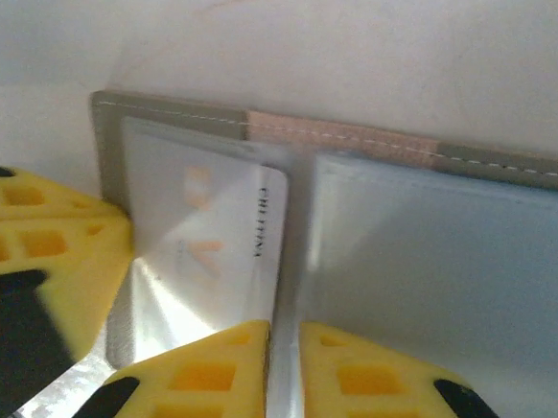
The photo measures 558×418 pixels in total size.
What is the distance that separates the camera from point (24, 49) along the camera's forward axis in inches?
5.02

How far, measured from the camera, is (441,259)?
81 millimetres

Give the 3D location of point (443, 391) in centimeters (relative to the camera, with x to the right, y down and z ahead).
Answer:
(2.7, 3.0, 6.1)

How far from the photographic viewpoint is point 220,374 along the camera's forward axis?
0.07 metres

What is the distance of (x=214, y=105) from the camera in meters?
0.10

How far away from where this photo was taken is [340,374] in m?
0.07

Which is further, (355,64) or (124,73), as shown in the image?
(124,73)

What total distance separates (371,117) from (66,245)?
0.09 m

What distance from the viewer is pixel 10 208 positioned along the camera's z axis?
0.10m

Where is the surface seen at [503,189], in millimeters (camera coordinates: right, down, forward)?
(44, -4, 73)

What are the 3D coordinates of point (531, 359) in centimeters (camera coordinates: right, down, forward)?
(5.2, 3.1, 7.7)

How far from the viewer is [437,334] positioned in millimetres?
85

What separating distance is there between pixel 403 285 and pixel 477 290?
0.01 metres

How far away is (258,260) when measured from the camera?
0.10 meters

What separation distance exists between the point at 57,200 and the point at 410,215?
10.1cm

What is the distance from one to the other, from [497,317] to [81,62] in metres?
0.13

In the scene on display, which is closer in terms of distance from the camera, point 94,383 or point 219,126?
point 219,126

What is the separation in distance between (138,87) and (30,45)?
5.1cm

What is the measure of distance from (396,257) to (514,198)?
0.087 feet

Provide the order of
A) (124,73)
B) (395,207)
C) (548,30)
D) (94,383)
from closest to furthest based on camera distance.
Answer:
(548,30) < (395,207) < (124,73) < (94,383)

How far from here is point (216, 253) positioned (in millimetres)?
109

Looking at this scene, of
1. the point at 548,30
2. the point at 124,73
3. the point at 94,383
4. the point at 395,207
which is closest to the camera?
the point at 548,30
